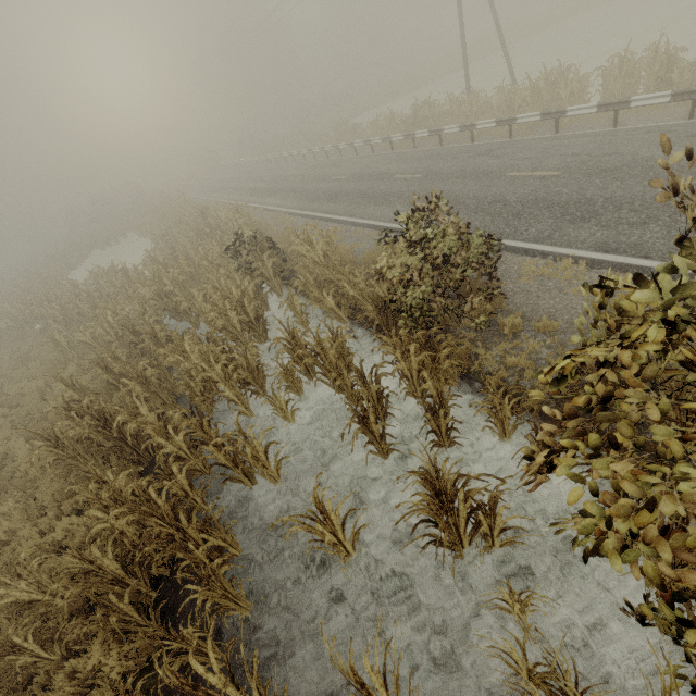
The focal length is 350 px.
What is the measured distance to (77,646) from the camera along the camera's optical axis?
5.02 metres

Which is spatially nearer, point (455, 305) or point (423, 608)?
point (423, 608)

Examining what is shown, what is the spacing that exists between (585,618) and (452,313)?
5.16 metres

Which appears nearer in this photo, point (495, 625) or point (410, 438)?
point (495, 625)

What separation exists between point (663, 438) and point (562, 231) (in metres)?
7.16

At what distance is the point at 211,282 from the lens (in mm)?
11984

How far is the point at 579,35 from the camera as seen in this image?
1240 inches

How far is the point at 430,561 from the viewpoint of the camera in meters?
4.62

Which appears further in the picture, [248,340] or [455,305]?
[248,340]

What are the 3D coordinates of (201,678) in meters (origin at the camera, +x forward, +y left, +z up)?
(4.43, 1.86, -4.20)

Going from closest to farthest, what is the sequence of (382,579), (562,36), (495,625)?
(495,625)
(382,579)
(562,36)

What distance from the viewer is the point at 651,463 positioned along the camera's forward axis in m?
2.53

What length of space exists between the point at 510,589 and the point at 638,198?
8.96 meters

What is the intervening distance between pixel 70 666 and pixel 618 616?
700 centimetres

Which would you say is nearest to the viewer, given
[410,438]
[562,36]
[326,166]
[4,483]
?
[410,438]

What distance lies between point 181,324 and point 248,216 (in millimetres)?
6447

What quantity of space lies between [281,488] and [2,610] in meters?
4.99

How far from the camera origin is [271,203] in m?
21.5

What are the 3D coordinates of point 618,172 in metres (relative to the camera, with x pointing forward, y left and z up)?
(9.13, -7.09, 4.61)

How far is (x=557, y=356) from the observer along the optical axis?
5.89m

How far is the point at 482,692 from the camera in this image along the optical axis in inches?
141
